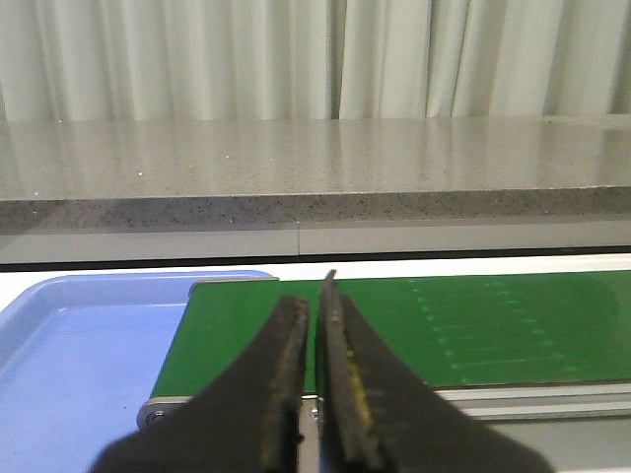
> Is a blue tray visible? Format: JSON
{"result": true}
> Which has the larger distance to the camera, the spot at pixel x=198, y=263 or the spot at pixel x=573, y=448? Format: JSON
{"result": "spot at pixel x=198, y=263"}
